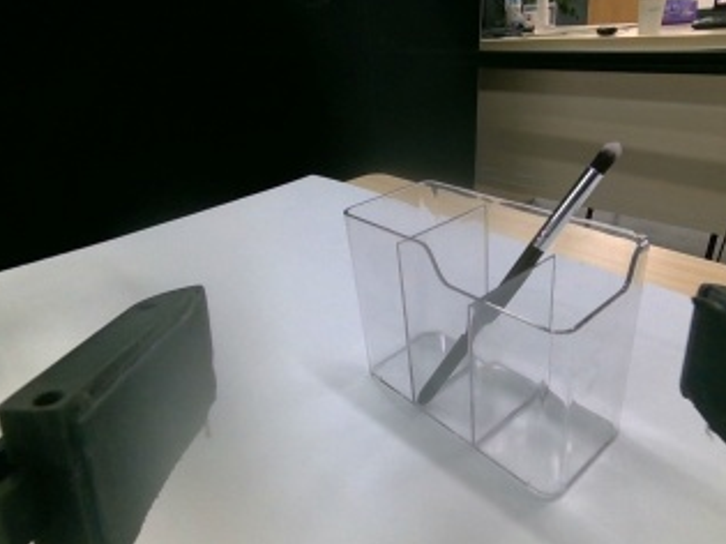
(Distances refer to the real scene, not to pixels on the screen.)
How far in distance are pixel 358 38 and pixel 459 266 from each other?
122.9cm

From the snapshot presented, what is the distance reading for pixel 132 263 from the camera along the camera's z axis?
0.47 m

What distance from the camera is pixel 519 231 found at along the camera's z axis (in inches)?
9.35

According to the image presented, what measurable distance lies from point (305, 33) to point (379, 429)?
47.22 inches

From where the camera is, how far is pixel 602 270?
206 millimetres

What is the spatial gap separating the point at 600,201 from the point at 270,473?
1.49 metres

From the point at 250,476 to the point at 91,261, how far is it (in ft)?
1.12

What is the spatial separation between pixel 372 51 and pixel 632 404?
4.054 feet

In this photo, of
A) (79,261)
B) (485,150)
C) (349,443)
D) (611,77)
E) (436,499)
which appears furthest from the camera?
(485,150)

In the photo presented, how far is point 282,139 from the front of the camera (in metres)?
1.27

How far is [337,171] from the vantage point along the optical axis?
4.508 feet

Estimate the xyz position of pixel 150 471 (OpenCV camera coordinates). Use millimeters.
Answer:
(-30, 28, 73)

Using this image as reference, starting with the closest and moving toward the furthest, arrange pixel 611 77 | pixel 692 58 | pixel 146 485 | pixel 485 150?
pixel 146 485 → pixel 692 58 → pixel 611 77 → pixel 485 150

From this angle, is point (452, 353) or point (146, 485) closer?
point (146, 485)

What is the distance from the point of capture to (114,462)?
63 millimetres

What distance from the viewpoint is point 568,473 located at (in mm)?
201

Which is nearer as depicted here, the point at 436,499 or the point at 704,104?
the point at 436,499

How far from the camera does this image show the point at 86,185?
0.92 metres

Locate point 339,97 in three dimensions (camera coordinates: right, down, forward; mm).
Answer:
(-58, -461, 1332)

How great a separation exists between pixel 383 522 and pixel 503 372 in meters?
0.08

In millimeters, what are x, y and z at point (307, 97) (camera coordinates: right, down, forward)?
(-140, -448, 1302)

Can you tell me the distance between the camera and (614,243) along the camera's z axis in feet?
0.64

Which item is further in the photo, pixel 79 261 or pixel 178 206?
pixel 178 206
